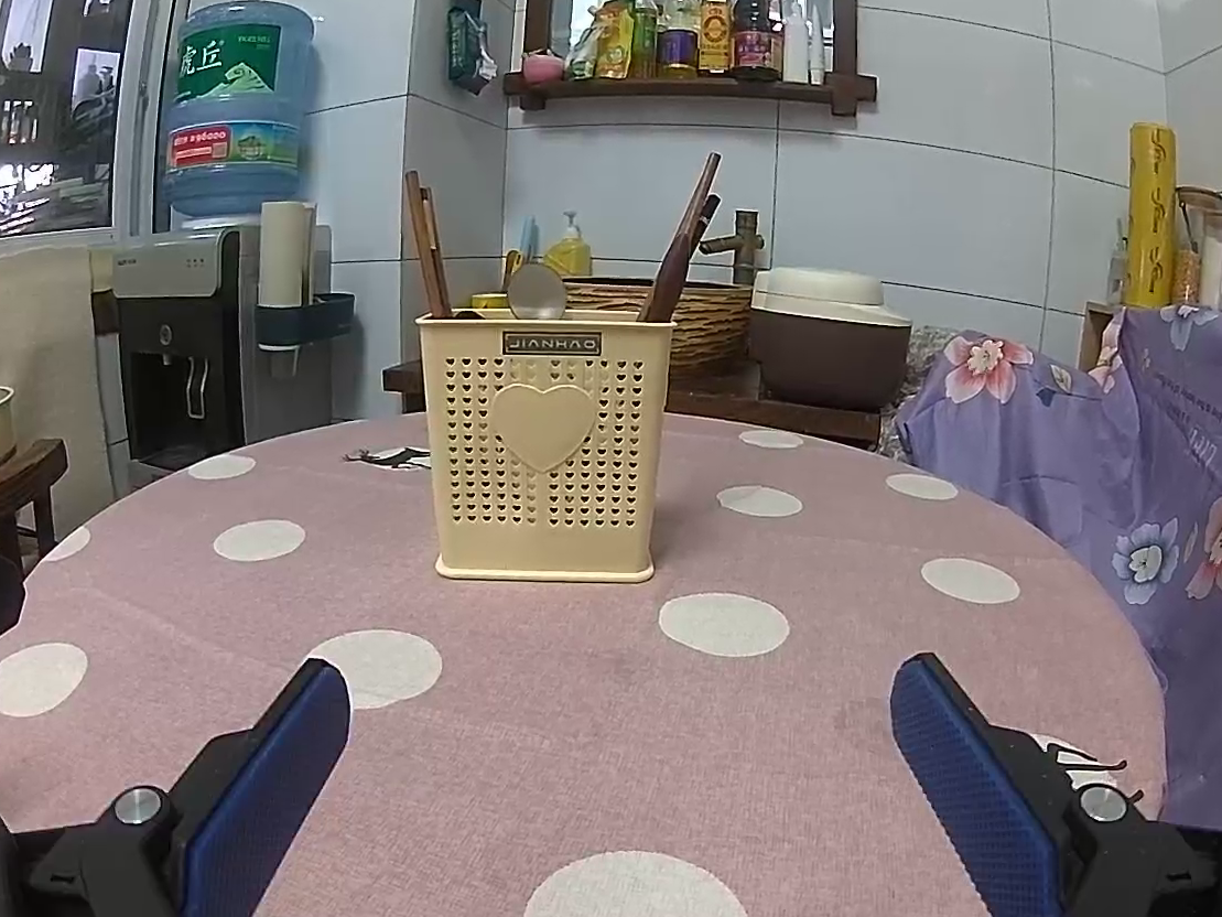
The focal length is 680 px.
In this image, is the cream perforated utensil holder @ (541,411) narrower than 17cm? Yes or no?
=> Yes.
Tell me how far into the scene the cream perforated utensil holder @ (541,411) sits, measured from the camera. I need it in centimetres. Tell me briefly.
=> The cream perforated utensil holder @ (541,411) has a depth from the camera of 36.3cm.
